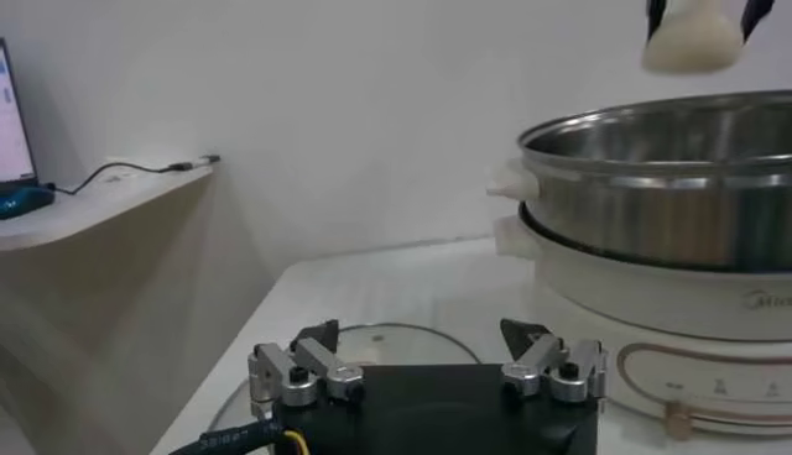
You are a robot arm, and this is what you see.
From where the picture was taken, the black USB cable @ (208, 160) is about 28 in away.
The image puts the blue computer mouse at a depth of 21 in.
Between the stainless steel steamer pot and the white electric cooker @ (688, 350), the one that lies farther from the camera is the white electric cooker.
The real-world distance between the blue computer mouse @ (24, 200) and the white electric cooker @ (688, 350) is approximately 30 in.
